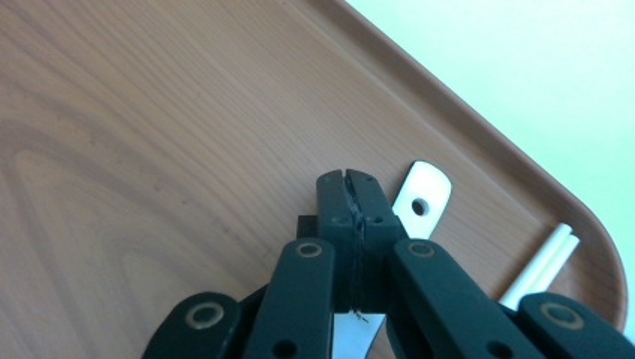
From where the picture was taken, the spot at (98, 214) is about 11.3 cm away.
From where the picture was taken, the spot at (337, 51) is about 13.5 cm away.
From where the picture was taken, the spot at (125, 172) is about 11.8 cm away.
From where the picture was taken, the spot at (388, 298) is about 7.5 cm away.
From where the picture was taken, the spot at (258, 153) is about 12.2 cm away.
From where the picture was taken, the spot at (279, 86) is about 13.0 cm away.
